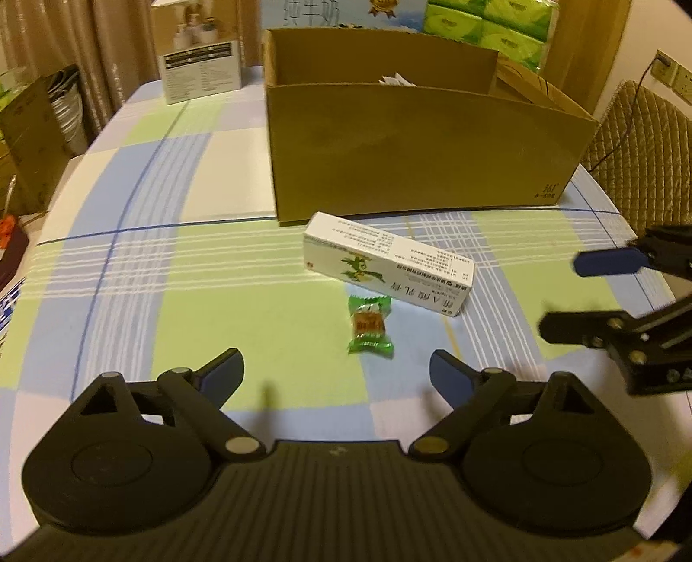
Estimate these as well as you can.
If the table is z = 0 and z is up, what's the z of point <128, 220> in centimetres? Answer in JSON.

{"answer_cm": 0.0}

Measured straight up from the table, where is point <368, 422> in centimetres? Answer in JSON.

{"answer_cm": 0.0}

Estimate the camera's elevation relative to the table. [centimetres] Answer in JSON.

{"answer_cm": 20.4}

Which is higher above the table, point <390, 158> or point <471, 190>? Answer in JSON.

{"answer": "point <390, 158>"}

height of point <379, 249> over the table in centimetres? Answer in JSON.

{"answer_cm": 3.6}

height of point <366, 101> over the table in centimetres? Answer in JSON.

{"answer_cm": 11.5}

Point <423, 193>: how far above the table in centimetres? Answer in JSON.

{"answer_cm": 2.5}

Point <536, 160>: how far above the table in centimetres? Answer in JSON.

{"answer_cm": 6.9}

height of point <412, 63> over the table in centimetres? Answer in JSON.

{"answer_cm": 8.5}

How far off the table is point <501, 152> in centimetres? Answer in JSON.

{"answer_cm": 7.5}

